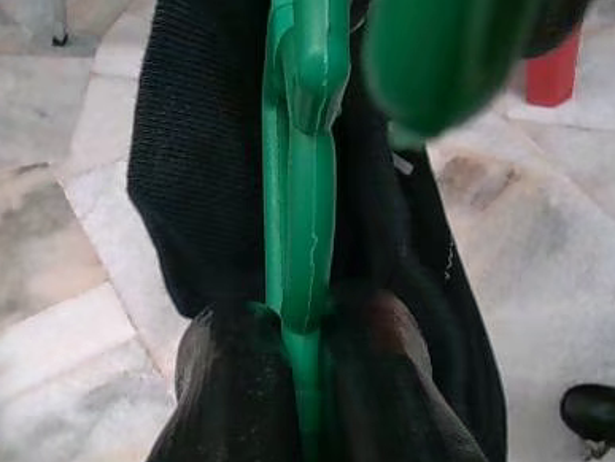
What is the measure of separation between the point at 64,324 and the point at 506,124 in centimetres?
72.4

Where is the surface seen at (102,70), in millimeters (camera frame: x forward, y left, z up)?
(1177, 377, 295)

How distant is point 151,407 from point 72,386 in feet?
0.446

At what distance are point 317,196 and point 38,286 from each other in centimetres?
102.1

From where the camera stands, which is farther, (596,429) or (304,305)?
(596,429)

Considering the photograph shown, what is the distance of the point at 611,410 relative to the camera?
28.96 inches

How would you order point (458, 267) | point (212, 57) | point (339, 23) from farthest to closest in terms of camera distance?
point (458, 267), point (212, 57), point (339, 23)

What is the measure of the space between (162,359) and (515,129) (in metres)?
0.605

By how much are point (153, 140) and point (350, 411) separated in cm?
7.3

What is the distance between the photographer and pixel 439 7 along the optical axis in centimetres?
7.2

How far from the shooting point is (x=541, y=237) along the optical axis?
0.876m

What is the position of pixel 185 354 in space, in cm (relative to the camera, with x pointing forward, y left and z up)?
(8.2, 1.6, -1.6)

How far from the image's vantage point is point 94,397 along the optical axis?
0.896 meters

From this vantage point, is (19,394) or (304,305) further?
(19,394)

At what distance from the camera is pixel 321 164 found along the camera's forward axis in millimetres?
78

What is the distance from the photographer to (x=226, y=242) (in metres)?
0.126

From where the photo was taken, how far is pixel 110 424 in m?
0.874

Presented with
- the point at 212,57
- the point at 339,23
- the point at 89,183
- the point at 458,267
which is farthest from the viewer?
the point at 89,183

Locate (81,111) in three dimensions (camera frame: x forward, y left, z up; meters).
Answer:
(1.142, 0.406, 0.214)

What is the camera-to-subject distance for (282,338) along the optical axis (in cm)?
7.9

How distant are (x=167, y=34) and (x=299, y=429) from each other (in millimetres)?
77

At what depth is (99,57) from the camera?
1194mm

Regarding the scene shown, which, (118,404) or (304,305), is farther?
(118,404)
